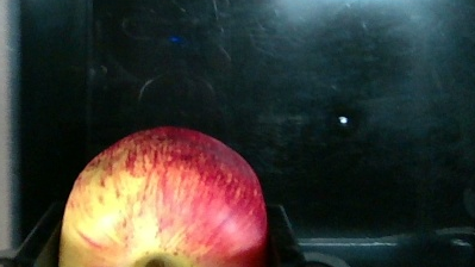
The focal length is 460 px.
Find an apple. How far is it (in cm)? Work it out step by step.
Pixel: (166, 235)
Edges: (61, 239), (267, 239)
Size in the image = 267 - 61 = 206 px
Actual size: about 6.0 cm
Depth = focal length * actual size / size in the image = 460 * 6.0 / 206 = 13.4 cm
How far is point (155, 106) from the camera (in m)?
0.27
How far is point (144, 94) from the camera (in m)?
0.27
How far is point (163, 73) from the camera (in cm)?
26.6
